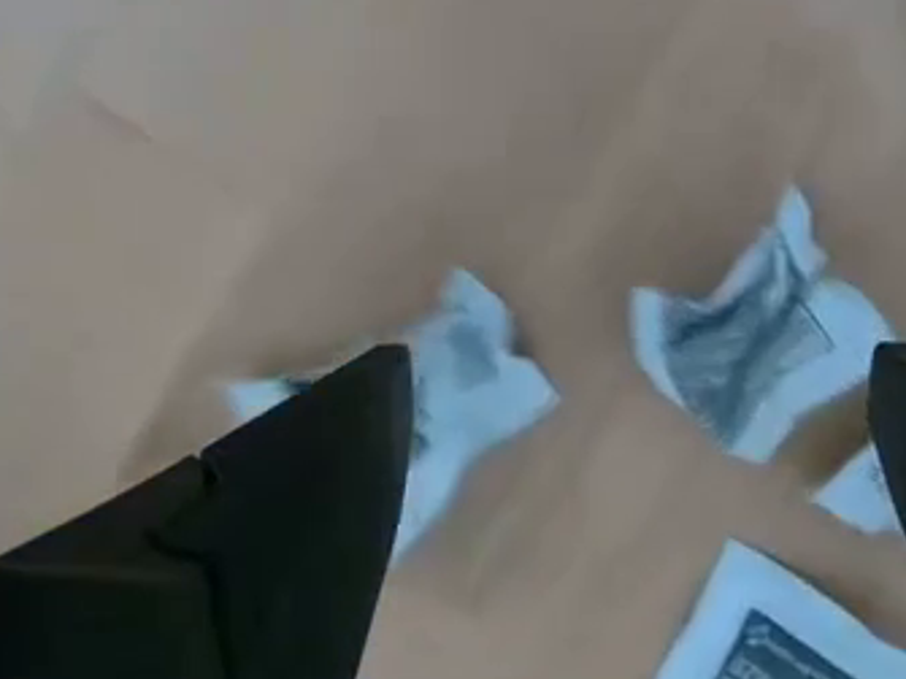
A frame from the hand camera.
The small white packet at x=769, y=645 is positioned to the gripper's right.
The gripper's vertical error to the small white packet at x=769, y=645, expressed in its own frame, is 7.9 centimeters down.
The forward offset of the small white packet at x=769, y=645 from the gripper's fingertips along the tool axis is 3.3 centimeters.
